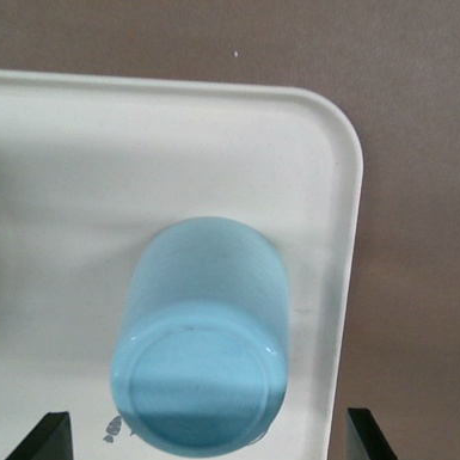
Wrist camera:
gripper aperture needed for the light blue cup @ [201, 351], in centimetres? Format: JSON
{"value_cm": 5.4}
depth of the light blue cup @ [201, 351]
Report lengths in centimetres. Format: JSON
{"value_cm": 13.8}
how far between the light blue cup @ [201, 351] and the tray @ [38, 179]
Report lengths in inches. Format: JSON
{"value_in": 4.7}
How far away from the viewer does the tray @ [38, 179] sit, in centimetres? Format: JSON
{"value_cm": 20.6}
